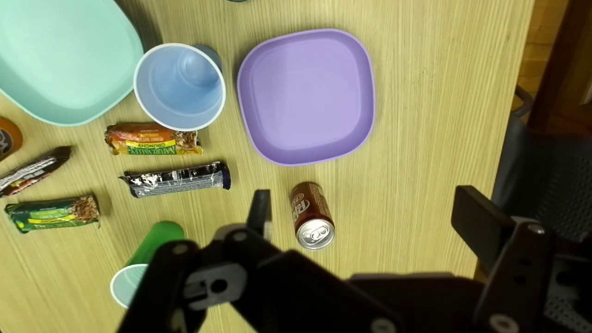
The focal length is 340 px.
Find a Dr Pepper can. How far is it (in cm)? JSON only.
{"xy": [310, 208], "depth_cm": 49.1}
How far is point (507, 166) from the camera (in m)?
0.911
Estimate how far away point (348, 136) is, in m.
0.523
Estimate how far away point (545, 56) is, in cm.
131.9
